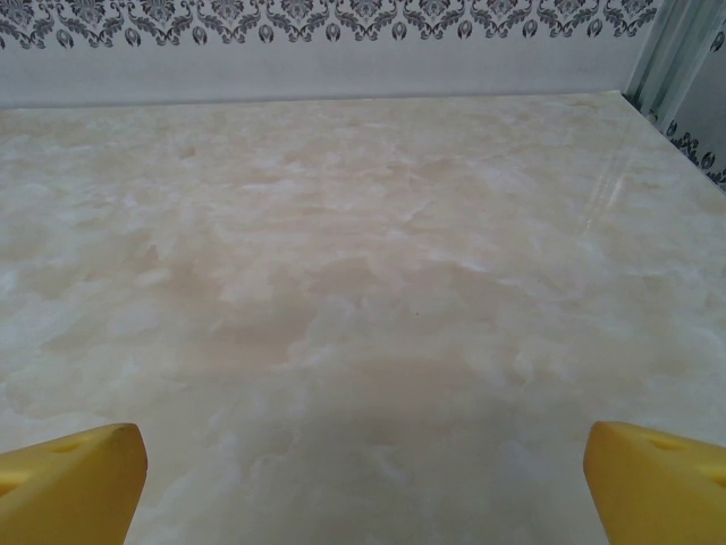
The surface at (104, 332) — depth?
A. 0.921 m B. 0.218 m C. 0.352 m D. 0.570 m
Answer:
B
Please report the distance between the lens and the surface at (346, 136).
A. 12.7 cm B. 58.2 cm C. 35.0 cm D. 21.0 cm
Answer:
C
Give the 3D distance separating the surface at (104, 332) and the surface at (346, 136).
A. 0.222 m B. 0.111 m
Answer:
A
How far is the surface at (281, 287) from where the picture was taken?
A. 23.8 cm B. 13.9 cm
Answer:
A
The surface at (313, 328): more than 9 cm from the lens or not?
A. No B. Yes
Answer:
B
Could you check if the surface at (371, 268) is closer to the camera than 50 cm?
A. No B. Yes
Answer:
B
